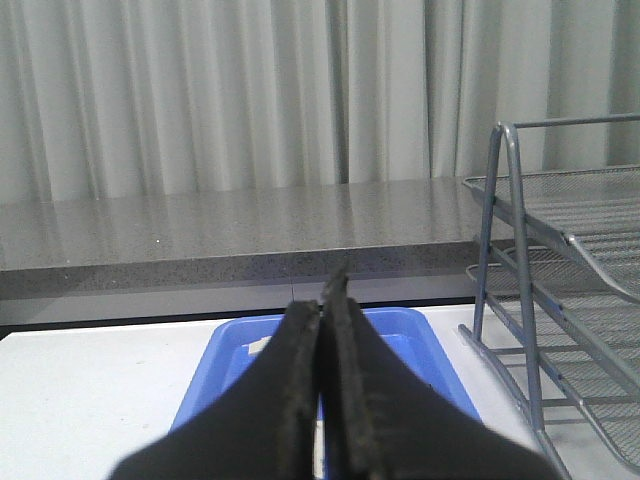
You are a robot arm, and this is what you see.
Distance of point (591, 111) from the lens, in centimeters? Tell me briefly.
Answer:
The distance from the camera to point (591, 111) is 118.4 centimeters.
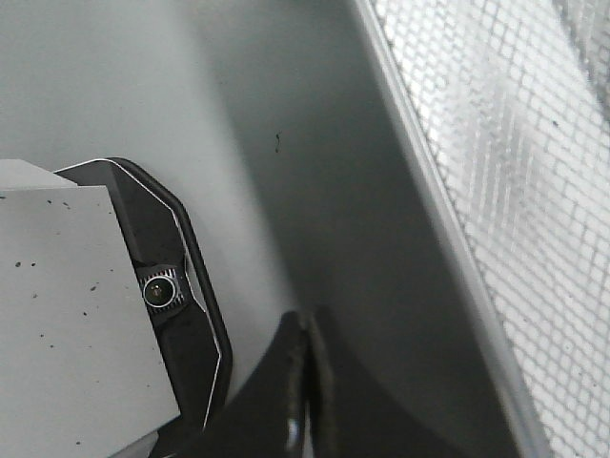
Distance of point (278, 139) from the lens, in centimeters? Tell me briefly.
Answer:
The distance from the camera to point (278, 139) is 95.5 centimeters.
